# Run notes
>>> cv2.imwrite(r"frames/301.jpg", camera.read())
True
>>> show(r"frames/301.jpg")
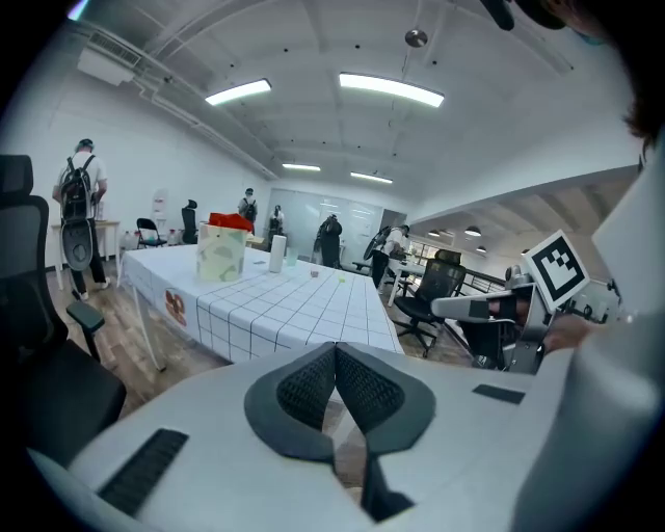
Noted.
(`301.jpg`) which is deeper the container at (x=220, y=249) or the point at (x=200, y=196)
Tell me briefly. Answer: The point at (x=200, y=196) is the more distant one.
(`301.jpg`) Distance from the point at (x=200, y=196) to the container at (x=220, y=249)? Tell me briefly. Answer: 13.6ft or so.
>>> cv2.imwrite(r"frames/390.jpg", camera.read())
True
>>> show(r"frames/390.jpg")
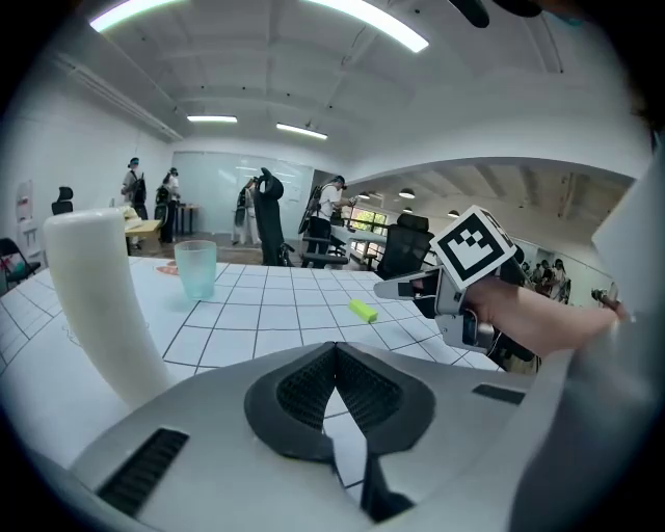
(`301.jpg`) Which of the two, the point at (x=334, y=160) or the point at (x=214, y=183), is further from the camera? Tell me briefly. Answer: The point at (x=334, y=160) is the more distant one.
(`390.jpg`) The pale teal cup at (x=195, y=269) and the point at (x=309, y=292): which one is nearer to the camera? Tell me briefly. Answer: The pale teal cup at (x=195, y=269).
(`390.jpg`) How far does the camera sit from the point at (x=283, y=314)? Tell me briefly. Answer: That's 0.9ft.
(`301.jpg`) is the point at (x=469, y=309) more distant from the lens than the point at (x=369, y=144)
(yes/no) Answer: no
